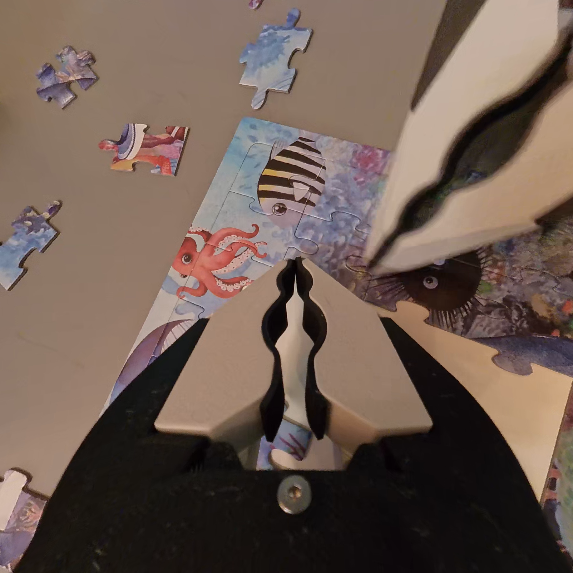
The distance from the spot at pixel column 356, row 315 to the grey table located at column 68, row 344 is 6.7 in.
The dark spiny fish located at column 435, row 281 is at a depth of 5.4 in.
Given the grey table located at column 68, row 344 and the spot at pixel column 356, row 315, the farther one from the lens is the grey table located at column 68, row 344.
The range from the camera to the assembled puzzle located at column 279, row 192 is 6.6 in.
